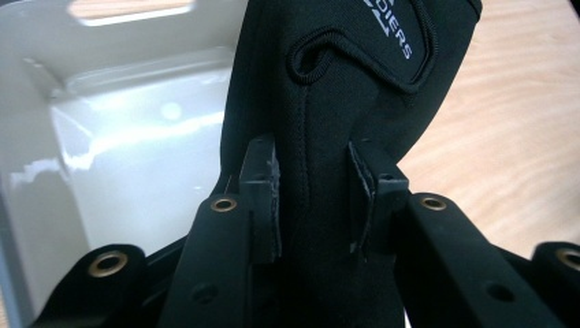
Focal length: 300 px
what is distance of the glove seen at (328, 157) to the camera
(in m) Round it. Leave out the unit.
0.09
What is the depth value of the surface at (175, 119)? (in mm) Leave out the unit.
259
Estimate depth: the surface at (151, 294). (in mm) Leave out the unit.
63
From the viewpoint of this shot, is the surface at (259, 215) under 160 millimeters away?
Yes
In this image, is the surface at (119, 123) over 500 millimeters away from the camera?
No
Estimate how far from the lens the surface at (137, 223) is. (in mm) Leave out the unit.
230
